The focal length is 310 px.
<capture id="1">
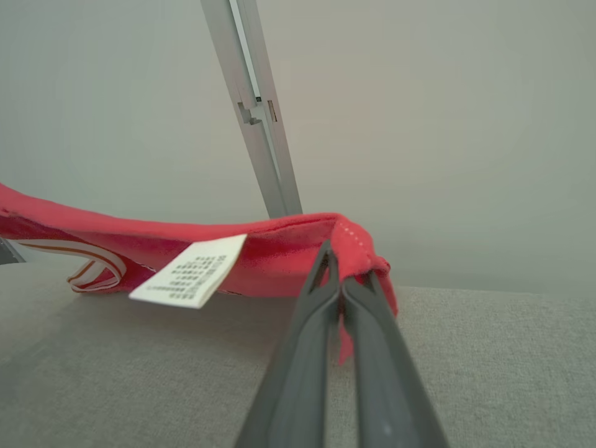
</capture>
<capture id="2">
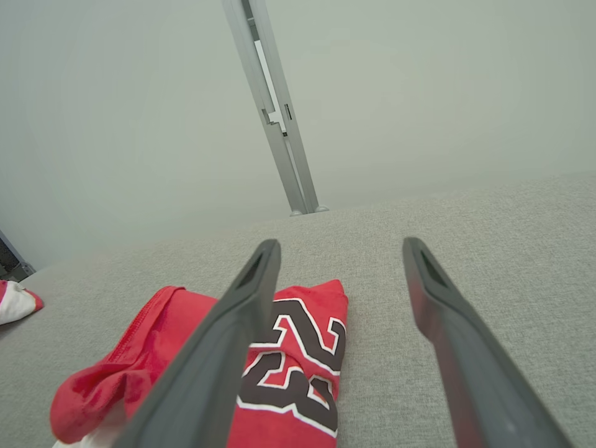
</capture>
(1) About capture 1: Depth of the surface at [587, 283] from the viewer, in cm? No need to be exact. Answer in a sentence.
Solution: The surface at [587, 283] appears at a camera distance of 51 cm.
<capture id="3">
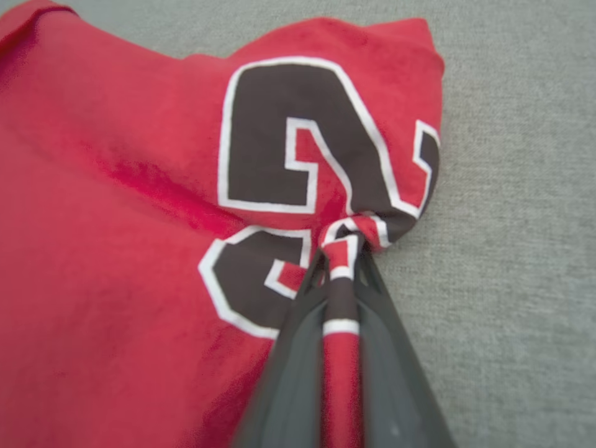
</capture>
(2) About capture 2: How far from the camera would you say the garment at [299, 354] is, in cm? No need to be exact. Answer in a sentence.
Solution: The camera's distance to the garment at [299, 354] comes out to 20 cm.
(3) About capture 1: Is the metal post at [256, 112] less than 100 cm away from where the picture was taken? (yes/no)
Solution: yes
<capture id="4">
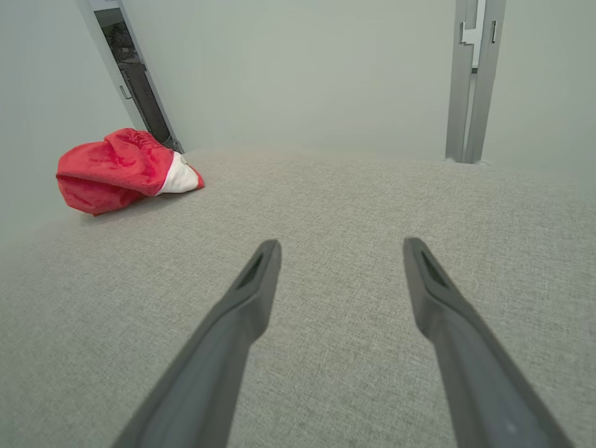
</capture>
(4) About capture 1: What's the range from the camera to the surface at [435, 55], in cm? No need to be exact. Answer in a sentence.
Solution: The surface at [435, 55] appears at a camera distance of 40 cm.
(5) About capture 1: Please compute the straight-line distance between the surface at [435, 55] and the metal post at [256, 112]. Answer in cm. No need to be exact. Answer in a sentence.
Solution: From the surface at [435, 55] to the metal post at [256, 112] it is 29 cm.
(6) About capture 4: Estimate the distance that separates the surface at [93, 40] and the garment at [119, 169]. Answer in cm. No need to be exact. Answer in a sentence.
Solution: The straight-line distance between the surface at [93, 40] and the garment at [119, 169] is 63 cm.
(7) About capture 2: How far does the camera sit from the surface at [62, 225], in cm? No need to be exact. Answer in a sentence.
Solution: The z-distance from the camera to the surface at [62, 225] is 101 cm.
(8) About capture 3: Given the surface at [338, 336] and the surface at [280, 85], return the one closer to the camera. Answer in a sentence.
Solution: Of the surface at [338, 336] and the surface at [280, 85], the shallower in depth is the surface at [338, 336].
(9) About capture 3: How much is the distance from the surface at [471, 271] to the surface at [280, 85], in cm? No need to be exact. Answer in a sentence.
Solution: The Euclidean distance from the surface at [471, 271] to the surface at [280, 85] measures 8 cm.
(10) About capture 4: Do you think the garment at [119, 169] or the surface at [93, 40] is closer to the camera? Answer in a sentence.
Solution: Of the garment at [119, 169] and the surface at [93, 40], the camera is closer to the garment at [119, 169].
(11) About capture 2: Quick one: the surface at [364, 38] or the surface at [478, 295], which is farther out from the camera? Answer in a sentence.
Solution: For the surface at [478, 295] versus the surface at [364, 38], the deeper object is the surface at [364, 38].
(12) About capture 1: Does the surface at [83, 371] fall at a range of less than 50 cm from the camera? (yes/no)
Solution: yes
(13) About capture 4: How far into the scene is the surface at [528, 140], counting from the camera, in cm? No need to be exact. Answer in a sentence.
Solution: From the lens, the surface at [528, 140] is about 55 cm away.
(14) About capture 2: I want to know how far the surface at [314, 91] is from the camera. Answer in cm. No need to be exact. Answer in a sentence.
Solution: The range from the camera to the surface at [314, 91] is 67 cm.
